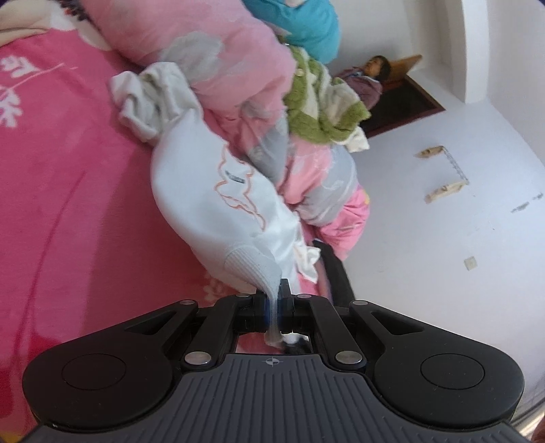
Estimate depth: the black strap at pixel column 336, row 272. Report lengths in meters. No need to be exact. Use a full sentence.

The black strap at pixel column 336, row 272 has a depth from the camera of 0.90 m.

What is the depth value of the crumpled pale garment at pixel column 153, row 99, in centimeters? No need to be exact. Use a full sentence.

From the lens, the crumpled pale garment at pixel column 153, row 99 is about 30 cm away.

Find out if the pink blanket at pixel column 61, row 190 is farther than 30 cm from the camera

No

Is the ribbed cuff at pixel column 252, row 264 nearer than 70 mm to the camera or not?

No

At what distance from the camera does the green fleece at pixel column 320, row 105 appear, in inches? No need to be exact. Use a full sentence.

In this image, the depth of the green fleece at pixel column 320, row 105 is roughly 23 in.

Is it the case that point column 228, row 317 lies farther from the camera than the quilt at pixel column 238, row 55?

No

